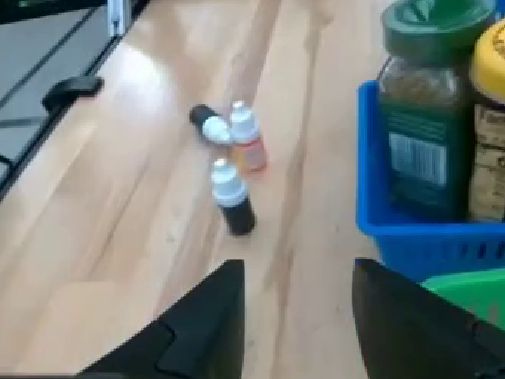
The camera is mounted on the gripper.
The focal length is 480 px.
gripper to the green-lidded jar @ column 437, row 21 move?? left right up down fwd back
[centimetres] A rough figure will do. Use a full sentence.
The fingertips need to go 6 centimeters to the right, 5 centimeters up and 11 centimeters forward.
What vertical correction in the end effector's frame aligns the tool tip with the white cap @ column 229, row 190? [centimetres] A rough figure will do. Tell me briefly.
Go 3 centimeters down.
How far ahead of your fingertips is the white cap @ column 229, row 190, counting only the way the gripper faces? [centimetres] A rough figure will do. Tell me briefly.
Approx. 15 centimeters.
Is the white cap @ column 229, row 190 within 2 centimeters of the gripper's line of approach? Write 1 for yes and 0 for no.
0
